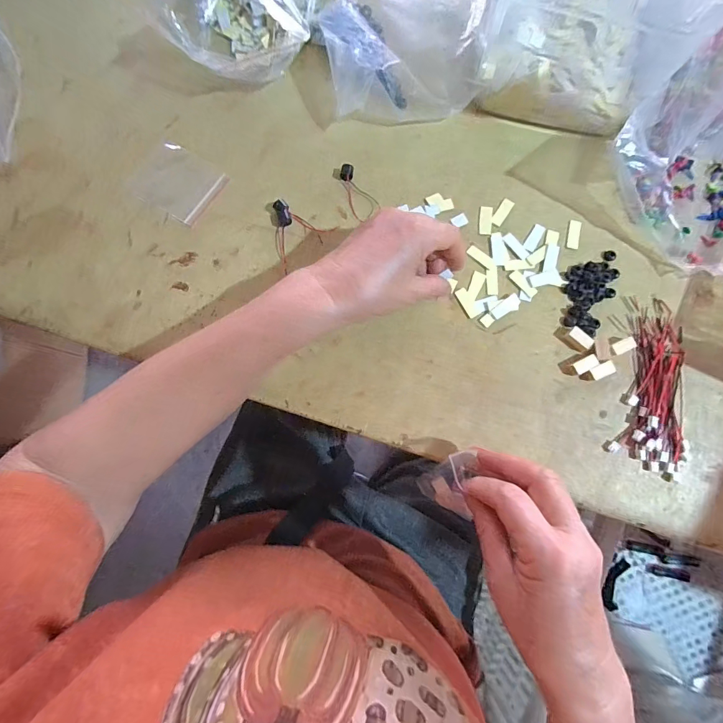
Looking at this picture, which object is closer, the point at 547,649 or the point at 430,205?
the point at 547,649

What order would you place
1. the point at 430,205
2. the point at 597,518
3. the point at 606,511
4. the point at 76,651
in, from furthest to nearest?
the point at 597,518, the point at 430,205, the point at 606,511, the point at 76,651

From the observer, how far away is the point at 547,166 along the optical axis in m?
0.370

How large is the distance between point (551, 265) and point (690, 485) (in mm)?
217

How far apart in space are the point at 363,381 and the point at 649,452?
0.243 metres

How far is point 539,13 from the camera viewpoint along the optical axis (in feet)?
1.215

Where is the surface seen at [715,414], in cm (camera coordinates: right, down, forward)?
(30.5, 4.6, 32.9)

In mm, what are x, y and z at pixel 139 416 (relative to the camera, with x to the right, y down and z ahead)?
(-146, 36, 251)

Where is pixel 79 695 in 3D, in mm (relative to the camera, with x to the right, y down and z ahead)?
(-131, 155, 178)

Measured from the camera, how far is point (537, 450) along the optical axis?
320 mm

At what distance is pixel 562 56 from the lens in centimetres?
35.9

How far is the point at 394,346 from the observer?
0.332 meters

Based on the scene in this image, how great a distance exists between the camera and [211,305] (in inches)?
13.33

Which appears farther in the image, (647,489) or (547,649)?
(647,489)

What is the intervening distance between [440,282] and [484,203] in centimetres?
10.4

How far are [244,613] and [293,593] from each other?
0.044 meters

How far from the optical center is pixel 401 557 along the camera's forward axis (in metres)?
0.424

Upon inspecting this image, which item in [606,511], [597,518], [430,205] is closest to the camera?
[606,511]

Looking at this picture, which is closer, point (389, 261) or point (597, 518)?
point (389, 261)

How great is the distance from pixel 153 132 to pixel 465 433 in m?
0.410

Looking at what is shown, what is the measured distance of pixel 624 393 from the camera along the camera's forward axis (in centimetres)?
33.0

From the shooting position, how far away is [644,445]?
31.7 centimetres

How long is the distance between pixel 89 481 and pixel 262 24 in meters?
0.444
